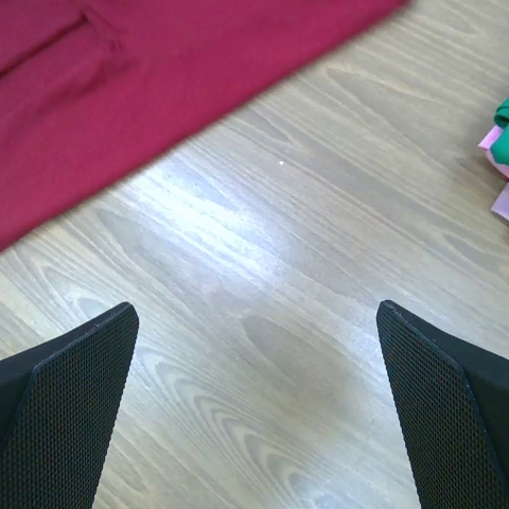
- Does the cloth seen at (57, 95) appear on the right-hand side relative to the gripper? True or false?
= false
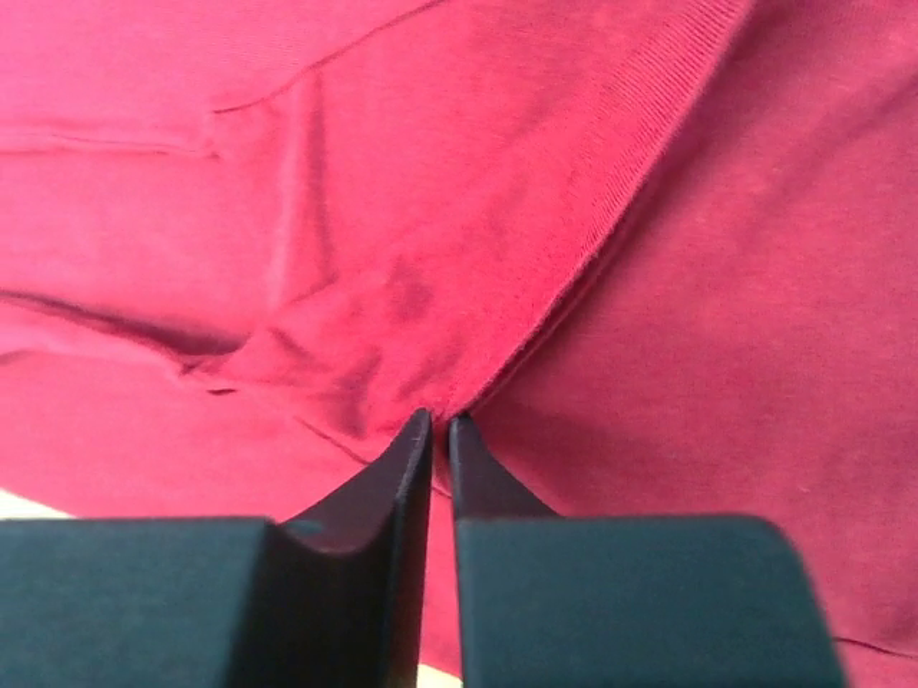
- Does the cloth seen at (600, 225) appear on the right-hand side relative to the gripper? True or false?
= true
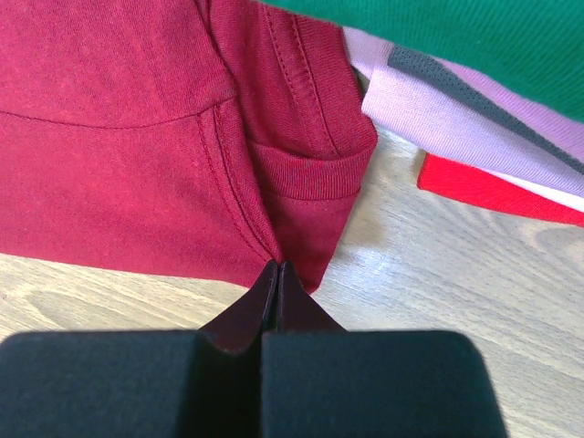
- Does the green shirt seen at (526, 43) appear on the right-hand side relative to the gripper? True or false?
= true
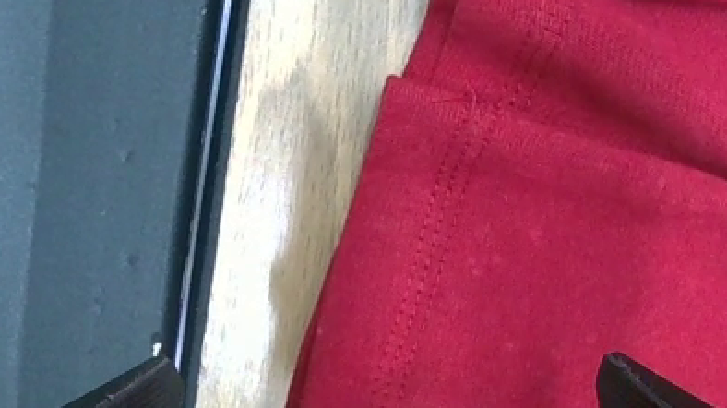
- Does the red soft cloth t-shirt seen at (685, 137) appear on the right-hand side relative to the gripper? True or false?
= true
